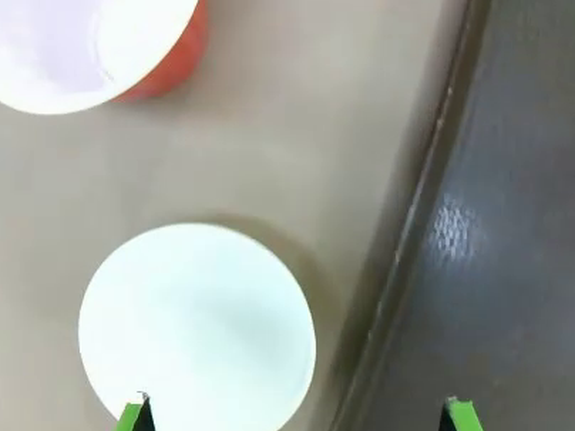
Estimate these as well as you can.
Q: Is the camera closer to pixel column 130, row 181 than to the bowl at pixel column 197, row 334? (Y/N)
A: N
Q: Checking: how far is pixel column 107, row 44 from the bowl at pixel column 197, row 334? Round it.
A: Approx. 16 cm
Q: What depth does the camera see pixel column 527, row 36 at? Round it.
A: Approx. 25 cm
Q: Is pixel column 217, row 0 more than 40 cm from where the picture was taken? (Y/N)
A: N
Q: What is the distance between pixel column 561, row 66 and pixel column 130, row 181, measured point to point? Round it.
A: Approx. 25 cm
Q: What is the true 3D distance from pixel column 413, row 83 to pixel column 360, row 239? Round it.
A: Approx. 9 cm
